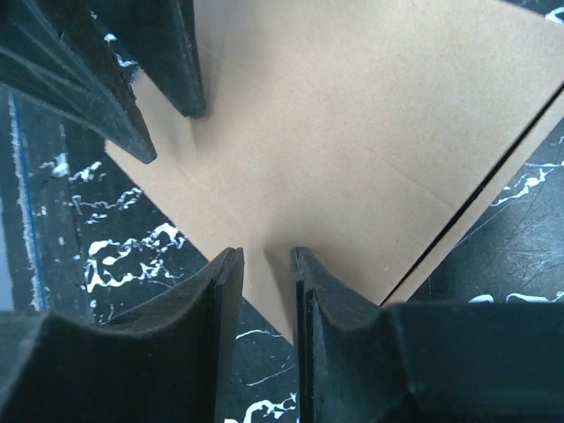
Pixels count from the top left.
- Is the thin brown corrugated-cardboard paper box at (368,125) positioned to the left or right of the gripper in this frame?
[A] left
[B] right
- [B] right
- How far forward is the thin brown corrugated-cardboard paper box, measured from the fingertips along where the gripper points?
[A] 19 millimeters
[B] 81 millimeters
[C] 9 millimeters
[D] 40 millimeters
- [D] 40 millimeters
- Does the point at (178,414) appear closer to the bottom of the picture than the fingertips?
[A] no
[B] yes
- [B] yes
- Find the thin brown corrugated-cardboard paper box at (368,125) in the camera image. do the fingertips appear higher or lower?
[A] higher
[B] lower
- [B] lower
